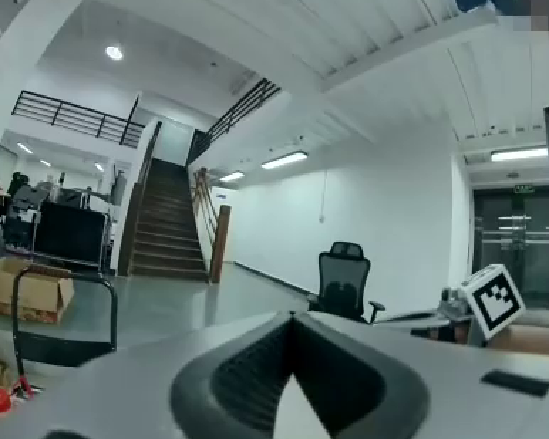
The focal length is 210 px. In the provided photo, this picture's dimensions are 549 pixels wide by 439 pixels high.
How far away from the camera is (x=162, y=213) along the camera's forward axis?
4.25 m

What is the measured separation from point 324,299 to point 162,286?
2.09m

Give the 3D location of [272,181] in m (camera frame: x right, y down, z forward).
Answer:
(-0.055, -0.863, 4.775)

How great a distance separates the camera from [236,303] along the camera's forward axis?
8.566 feet

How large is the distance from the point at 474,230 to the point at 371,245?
288.7cm

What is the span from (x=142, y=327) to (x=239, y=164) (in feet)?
14.50

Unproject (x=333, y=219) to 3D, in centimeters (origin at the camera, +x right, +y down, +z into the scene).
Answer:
(90.4, 0.4, 321.8)

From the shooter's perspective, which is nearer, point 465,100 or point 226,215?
point 465,100

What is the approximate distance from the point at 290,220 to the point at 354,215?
4.645ft

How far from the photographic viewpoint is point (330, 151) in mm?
3468

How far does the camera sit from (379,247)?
2.52 meters

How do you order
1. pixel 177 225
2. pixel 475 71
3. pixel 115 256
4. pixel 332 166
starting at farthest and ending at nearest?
pixel 177 225
pixel 332 166
pixel 115 256
pixel 475 71

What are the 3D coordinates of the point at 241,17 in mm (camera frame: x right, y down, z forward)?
(-319, -1698, 1391)

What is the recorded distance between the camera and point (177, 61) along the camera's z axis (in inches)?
197.46

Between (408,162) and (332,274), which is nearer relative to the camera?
(332,274)

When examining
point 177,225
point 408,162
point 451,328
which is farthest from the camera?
point 177,225

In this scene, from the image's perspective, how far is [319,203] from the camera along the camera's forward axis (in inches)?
138.51

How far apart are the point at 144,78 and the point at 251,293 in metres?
6.94

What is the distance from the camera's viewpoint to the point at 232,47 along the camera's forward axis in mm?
1515

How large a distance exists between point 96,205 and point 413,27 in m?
4.05

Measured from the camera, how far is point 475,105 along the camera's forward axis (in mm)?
1633

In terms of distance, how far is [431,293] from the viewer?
190.9 centimetres

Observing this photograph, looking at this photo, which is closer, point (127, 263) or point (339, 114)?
point (339, 114)
